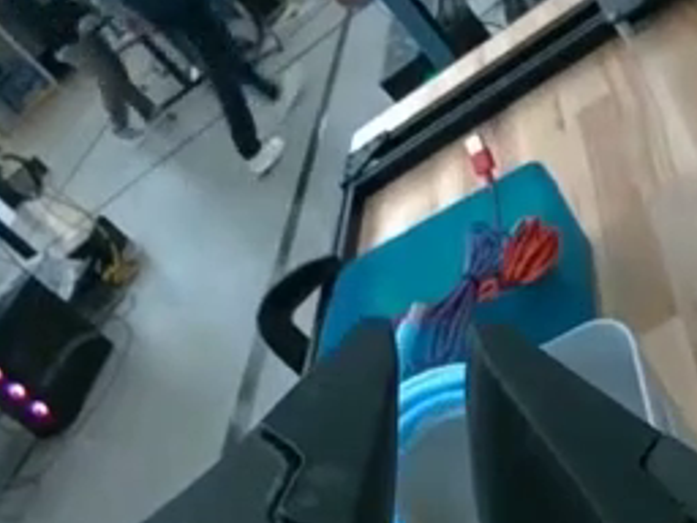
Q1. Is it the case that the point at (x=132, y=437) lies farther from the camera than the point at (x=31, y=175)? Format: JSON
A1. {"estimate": false}

